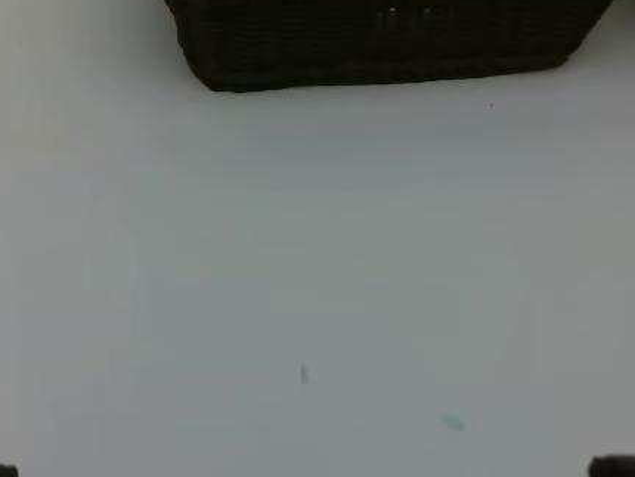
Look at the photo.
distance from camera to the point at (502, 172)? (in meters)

About 0.520 meters.

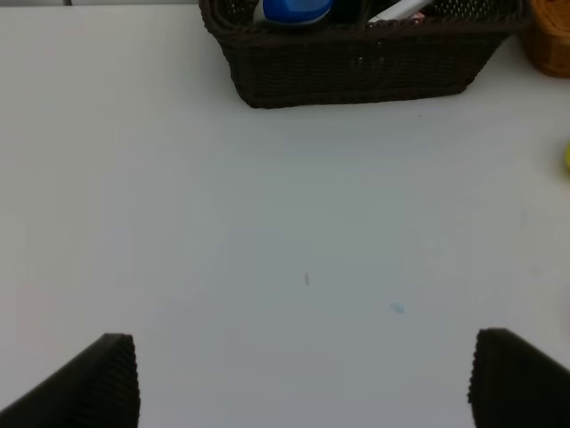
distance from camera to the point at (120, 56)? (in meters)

About 0.569 meters.

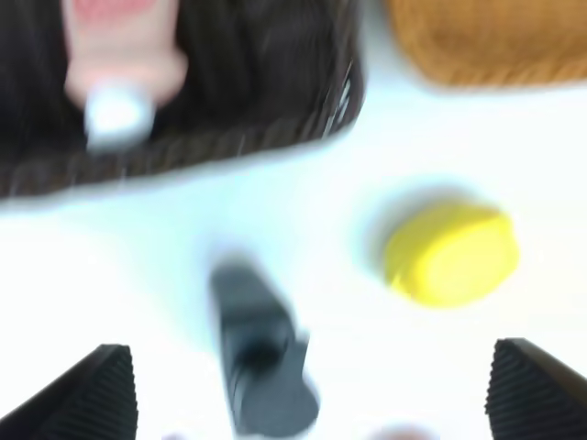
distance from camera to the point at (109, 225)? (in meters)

About 0.322 meters.

